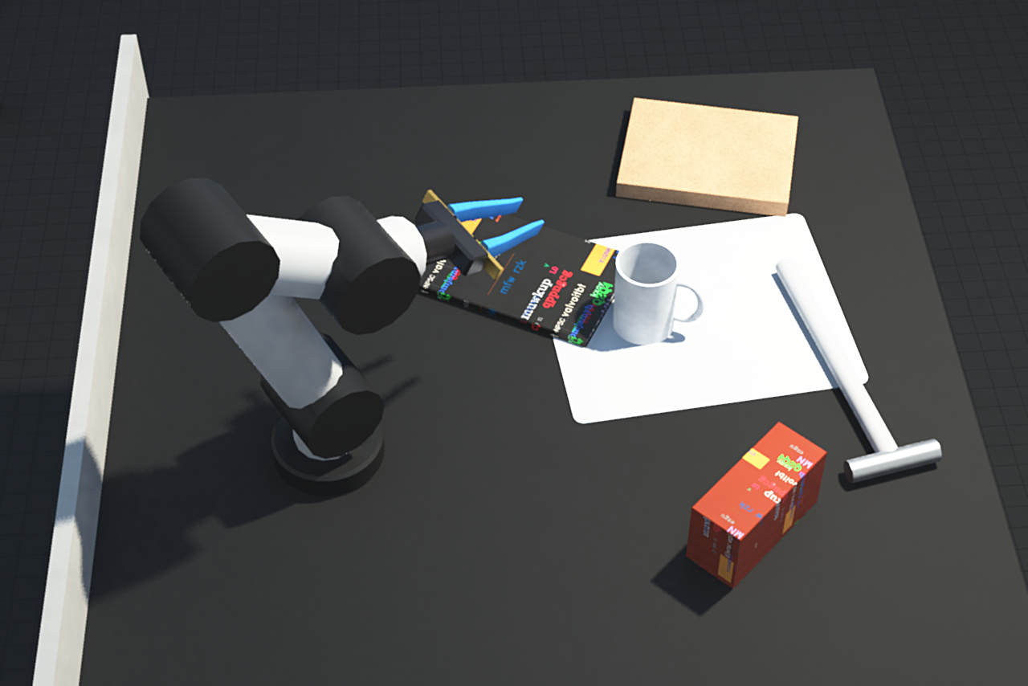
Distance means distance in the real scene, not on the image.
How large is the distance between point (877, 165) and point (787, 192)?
158mm

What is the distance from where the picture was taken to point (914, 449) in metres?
2.069

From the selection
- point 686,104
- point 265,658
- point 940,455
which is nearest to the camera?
point 265,658

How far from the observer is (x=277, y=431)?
81.91 inches

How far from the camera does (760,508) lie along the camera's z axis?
1.935 metres

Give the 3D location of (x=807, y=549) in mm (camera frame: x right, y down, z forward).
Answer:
(328, 230, 2011)

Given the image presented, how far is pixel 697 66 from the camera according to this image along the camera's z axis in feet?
13.084

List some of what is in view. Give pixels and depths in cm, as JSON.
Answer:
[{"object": "book", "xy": [534, 281], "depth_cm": 226.7}, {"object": "mug", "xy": [650, 293], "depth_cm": 214.2}]

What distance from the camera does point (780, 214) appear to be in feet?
7.731

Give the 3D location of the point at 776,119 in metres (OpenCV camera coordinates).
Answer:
(0.356, -0.304, 2.446)

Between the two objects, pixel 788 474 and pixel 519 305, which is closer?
pixel 788 474

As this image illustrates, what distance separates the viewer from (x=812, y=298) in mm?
2230

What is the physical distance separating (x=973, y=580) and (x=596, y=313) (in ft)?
1.837

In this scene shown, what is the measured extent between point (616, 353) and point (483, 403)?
0.179m

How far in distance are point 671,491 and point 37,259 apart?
1.938 m

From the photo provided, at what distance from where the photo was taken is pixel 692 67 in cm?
398.4

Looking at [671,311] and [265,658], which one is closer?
[265,658]

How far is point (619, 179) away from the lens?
236.9 cm
